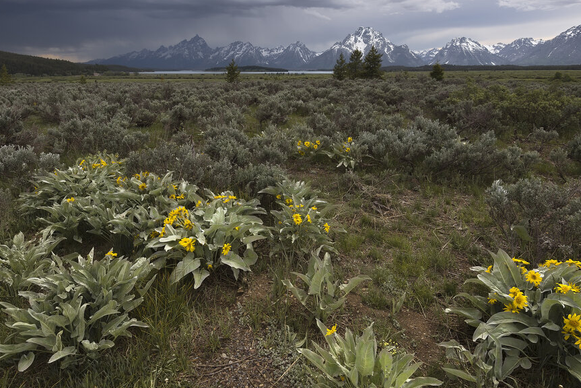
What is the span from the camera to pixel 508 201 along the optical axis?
15.0ft

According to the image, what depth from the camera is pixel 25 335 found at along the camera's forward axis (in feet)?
8.33

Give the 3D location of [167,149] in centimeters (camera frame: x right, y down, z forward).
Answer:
(-252, -93, 626)

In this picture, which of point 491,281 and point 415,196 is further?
point 415,196

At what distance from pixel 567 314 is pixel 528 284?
34 centimetres

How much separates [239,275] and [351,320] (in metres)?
1.36

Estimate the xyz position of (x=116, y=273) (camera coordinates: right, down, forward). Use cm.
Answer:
(-175, 77, 314)

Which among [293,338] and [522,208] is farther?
[522,208]

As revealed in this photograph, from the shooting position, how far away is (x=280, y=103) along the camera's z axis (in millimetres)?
13903

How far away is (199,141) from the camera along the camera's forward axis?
9.79 m

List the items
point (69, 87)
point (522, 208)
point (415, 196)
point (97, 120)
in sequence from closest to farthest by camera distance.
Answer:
point (522, 208) → point (415, 196) → point (97, 120) → point (69, 87)

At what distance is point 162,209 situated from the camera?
14.4 feet

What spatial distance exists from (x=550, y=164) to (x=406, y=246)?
5921mm

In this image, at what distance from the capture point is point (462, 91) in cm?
1564

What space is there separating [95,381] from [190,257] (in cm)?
132

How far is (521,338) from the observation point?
2.95 metres

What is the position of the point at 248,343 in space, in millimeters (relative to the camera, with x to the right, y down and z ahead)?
(-404, 1379, 3086)

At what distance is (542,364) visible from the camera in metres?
2.81

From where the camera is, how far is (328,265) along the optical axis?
3725mm

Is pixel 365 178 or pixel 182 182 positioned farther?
pixel 365 178

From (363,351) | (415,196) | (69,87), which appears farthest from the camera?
(69,87)

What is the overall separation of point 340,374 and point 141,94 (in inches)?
714

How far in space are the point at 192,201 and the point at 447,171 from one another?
530 cm
